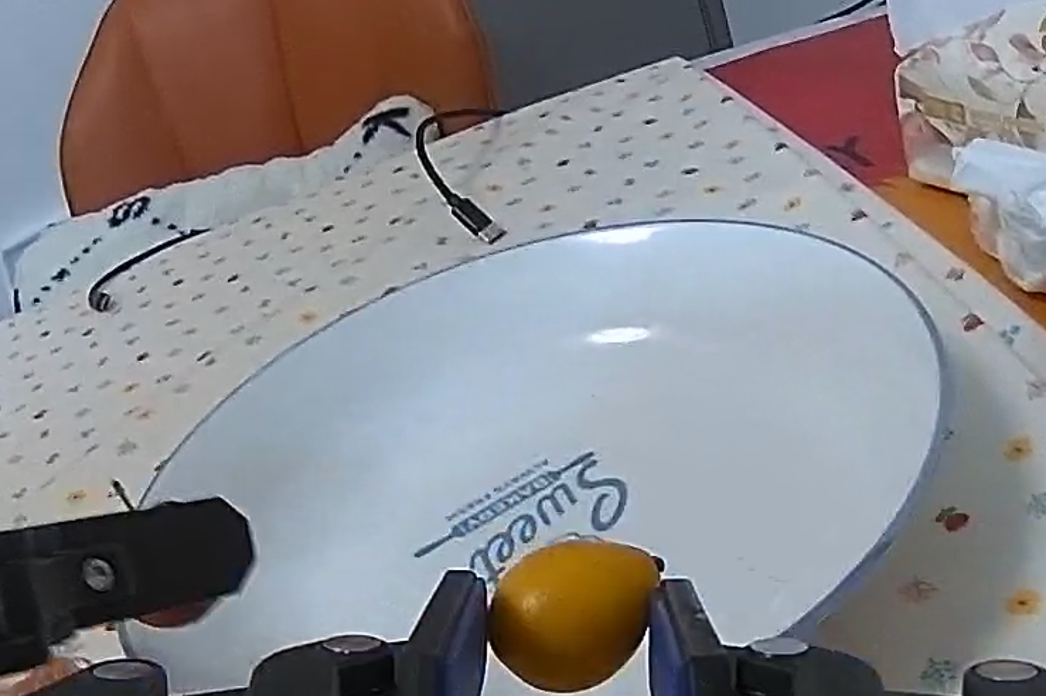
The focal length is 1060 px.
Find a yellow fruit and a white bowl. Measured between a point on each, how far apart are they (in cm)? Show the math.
Yellow fruit: pixel (572, 603), depth: about 13.3 cm
White bowl: pixel (729, 399), depth: about 28.2 cm
Offset in the image plane: about 4.6 cm
Depth offset = 28.2 - 13.3 = 14.9 cm
Total distance = sqrt(offset in the image plane^2 + depth offset^2) = sqrt(4.6^2 + 14.9^2) = 15.6 cm
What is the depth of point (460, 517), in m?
0.282
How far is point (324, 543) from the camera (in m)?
0.284
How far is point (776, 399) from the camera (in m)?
0.272
